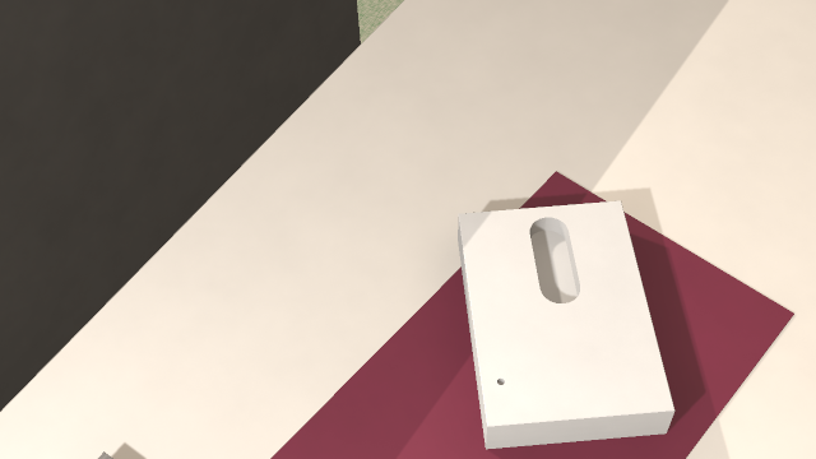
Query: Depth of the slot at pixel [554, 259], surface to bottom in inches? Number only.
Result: 0.6
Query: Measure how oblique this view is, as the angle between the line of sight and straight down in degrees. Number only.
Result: 37
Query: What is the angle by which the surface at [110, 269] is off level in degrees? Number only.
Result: 90
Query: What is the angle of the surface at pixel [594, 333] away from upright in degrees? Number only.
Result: 90
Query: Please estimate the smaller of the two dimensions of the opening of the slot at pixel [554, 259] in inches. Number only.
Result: 1.1
